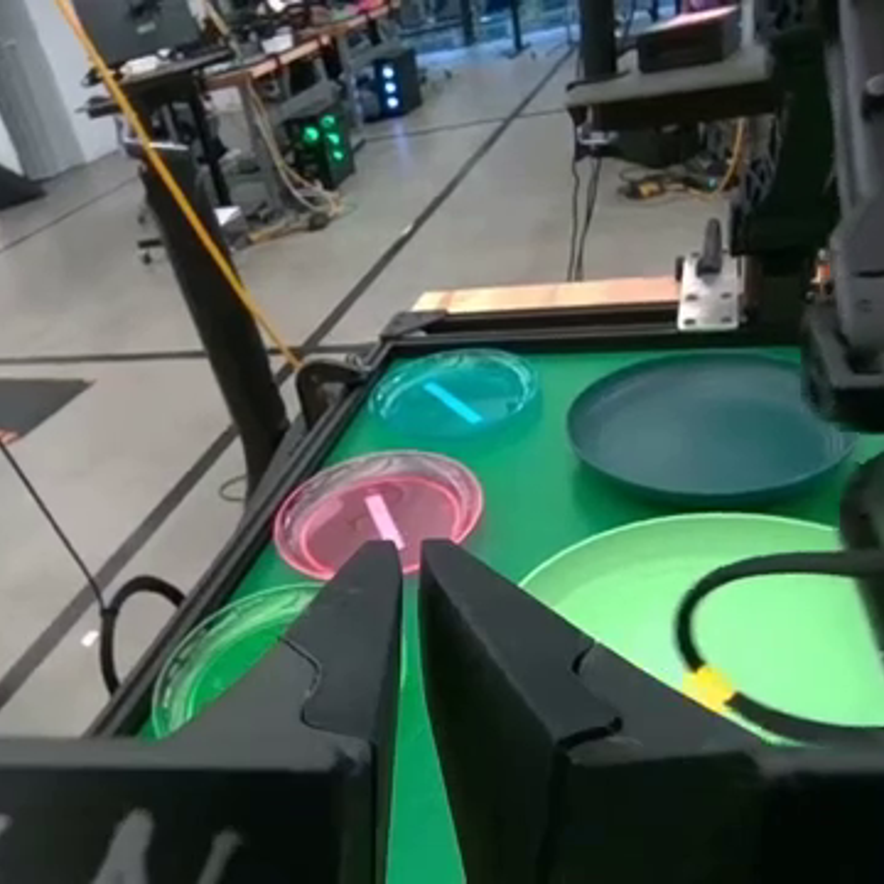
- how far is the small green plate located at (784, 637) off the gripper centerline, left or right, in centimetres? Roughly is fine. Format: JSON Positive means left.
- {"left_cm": -22}
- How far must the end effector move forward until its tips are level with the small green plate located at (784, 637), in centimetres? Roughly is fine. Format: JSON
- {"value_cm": 26}
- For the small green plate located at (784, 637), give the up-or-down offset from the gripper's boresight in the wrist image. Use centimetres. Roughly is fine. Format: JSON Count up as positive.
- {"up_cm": -18}
